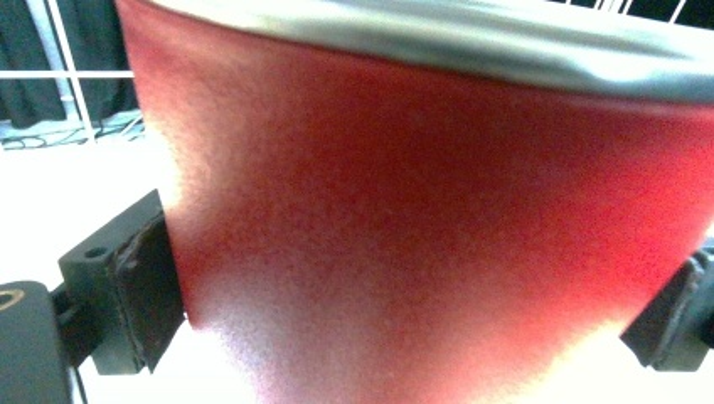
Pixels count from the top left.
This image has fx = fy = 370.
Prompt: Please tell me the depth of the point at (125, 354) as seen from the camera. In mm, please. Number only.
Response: 67

